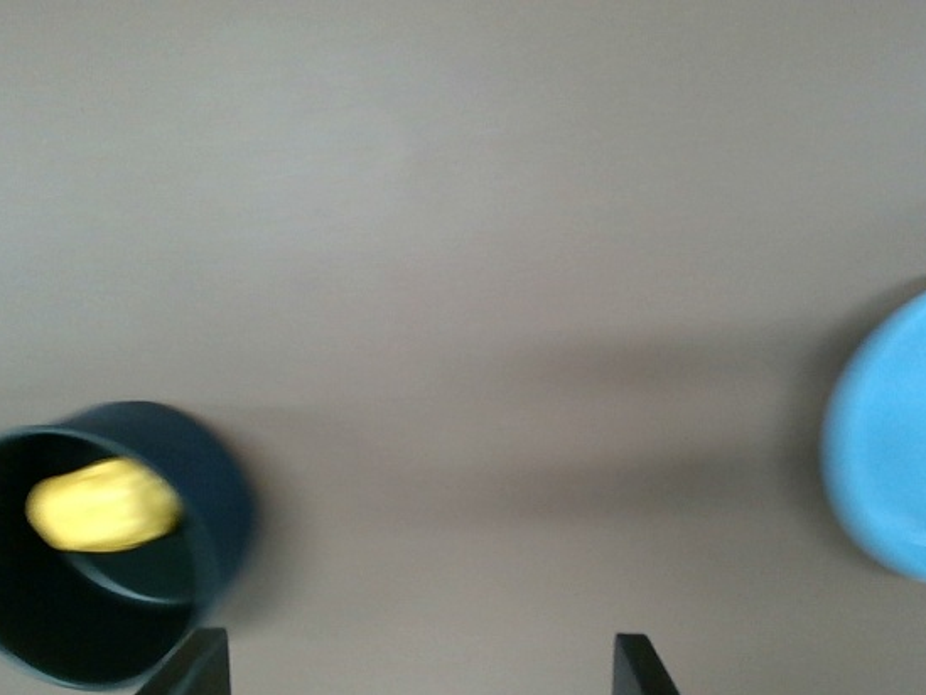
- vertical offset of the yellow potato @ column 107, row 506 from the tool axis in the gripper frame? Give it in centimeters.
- 2.8 cm down
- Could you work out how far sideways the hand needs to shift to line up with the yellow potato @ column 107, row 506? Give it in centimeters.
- 20.8 cm left
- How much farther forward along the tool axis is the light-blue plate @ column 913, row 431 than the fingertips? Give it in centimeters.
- 22.6 cm
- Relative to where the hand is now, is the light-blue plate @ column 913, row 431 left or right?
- right
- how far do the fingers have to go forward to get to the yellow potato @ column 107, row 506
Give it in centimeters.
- 23.2 cm
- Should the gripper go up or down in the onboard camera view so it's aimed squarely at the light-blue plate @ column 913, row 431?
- up
